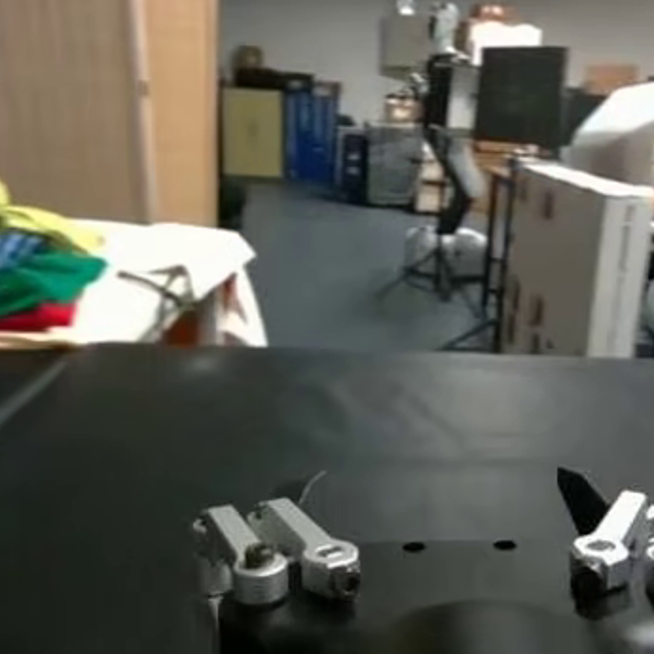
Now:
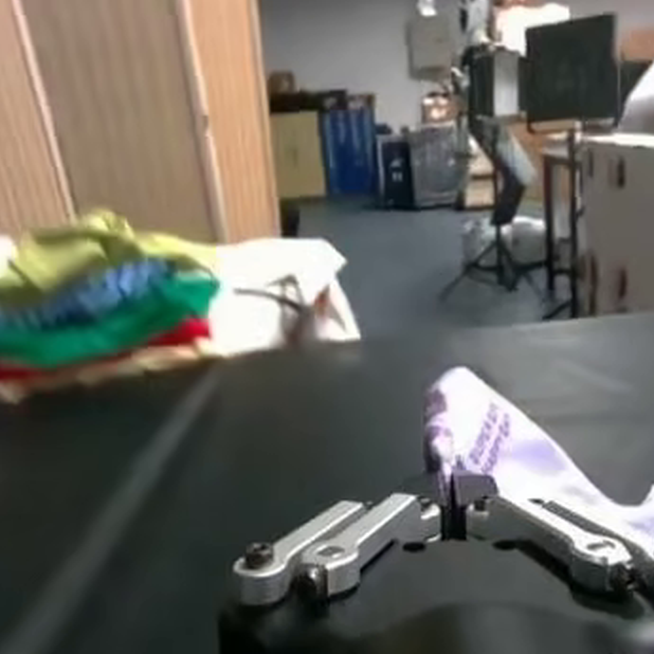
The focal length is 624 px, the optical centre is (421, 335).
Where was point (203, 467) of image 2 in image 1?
[5, 465]
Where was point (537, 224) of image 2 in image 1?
[479, 238]
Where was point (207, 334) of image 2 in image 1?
[66, 320]
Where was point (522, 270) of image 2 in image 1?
[458, 281]
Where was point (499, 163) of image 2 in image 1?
[449, 174]
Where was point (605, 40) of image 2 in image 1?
[556, 73]
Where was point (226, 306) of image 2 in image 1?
[101, 290]
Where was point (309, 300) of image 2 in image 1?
[200, 293]
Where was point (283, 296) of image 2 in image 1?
[165, 287]
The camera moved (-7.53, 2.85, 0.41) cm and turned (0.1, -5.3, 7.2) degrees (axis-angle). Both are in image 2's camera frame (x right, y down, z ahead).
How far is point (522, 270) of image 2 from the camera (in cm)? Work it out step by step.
Match in image 1: (458, 281)
Lens distortion: small
Without the rotation = (458, 281) rotated by (-0.1, 5.3, -7.2) degrees = (509, 274)
Disparity in x = 509 - 522 = -13 px
Pixels from centre = 509 - 421 = 88 px
Depth = (focal length * move right - pixels from centre * move ahead) / disparity = (624 * (-7.53) - 88 * 0.41) / (-13) = (-4698.72 - 36.08) / (-13) = -4734.8 / (-13) = 364.2 cm
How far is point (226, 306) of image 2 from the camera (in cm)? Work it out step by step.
Match in image 1: (101, 290)
Lens distortion: small
Without the rotation = (101, 290) rotated by (-0.1, 5.3, -7.2) degrees = (168, 328)
Disparity in x = 168 - 226 = -58 px
Pixels from centre = 168 - 421 = -253 px
Depth = (focal length * move right - pixels from centre * move ahead) / disparity = (624 * (-7.53) - (-253) * 0.41) / (-58) = (-4698.72 - (-103.73)) / (-58) = -4594.99 / (-58) = 79.2 cm
